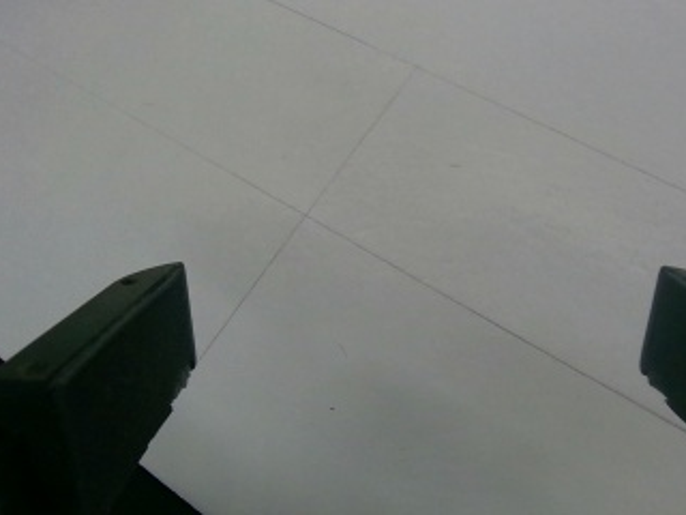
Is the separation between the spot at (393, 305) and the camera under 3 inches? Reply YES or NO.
NO.

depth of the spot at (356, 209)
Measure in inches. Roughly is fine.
8 inches.

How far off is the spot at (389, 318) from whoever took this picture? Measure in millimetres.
Estimated at 179 millimetres.

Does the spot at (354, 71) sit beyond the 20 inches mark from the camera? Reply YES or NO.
NO.

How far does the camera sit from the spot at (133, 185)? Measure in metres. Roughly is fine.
0.21 metres.

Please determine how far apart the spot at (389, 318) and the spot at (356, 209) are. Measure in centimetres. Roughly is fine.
About 5 centimetres apart.

